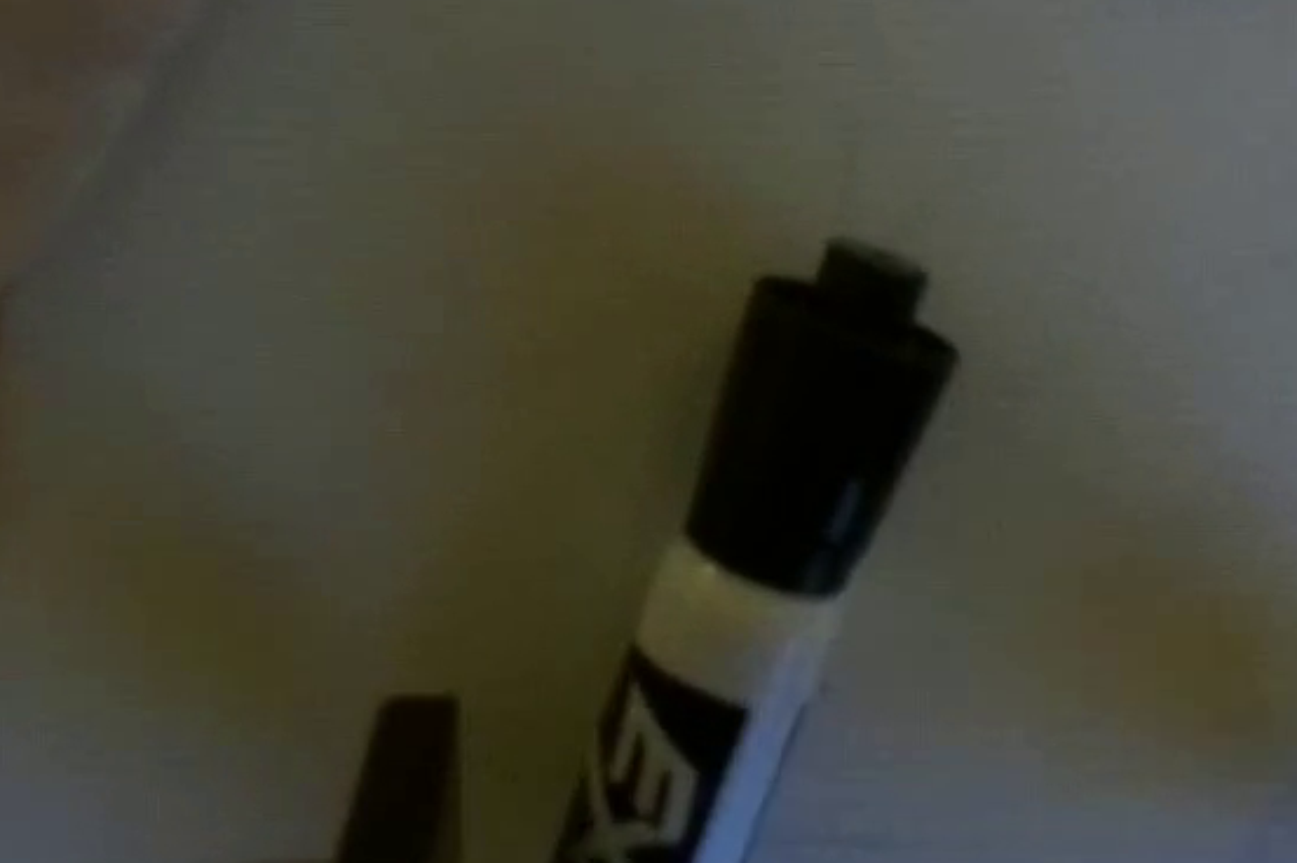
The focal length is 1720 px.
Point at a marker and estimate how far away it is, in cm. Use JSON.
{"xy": [838, 369], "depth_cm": 14.9}
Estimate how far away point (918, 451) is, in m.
0.163
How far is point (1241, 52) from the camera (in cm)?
14.9
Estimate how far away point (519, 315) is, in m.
0.160
